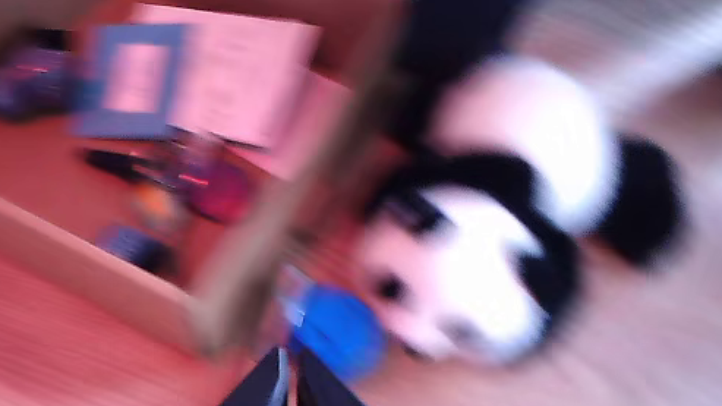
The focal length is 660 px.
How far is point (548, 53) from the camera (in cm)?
41.9
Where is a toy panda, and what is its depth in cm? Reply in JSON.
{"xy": [467, 266], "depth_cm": 26.8}
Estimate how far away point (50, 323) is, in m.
0.32
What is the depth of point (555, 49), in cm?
42.1
